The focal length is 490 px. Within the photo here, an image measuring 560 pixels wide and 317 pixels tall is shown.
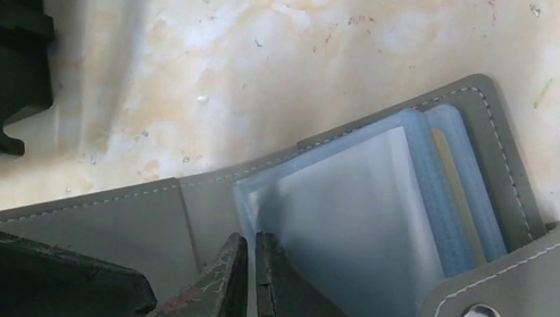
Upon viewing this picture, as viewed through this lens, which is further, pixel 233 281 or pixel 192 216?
pixel 192 216

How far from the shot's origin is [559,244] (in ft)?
0.386

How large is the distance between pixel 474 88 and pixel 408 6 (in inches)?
1.24

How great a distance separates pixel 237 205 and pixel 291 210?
2.1 cm

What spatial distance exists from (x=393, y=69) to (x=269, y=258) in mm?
67

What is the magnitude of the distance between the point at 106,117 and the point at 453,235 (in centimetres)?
13.8

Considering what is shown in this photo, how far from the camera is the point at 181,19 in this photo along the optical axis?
0.182 m

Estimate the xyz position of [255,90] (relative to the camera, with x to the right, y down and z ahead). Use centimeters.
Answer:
(-0.8, -2.3, 16.5)

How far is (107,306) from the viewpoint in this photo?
12.1cm

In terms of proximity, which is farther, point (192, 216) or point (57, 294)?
point (192, 216)

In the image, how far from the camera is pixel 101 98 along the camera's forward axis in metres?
0.197

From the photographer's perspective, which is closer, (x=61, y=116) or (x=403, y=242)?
(x=403, y=242)

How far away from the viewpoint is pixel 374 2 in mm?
149

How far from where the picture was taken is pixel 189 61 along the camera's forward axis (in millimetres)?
178

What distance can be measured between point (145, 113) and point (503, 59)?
123 millimetres

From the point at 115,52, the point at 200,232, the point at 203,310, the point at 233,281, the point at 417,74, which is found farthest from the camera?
the point at 115,52

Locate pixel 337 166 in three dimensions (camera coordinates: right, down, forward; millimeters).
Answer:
(16, 2, 141)

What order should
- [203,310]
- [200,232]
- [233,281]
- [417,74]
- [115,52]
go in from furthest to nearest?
1. [115,52]
2. [200,232]
3. [417,74]
4. [233,281]
5. [203,310]

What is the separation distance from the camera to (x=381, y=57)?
147 mm

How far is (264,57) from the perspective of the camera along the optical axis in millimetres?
164

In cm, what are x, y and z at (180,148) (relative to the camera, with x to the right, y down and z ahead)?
(-3.6, -0.4, 17.7)

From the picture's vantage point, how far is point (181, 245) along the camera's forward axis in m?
0.156

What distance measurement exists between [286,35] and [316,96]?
0.076ft
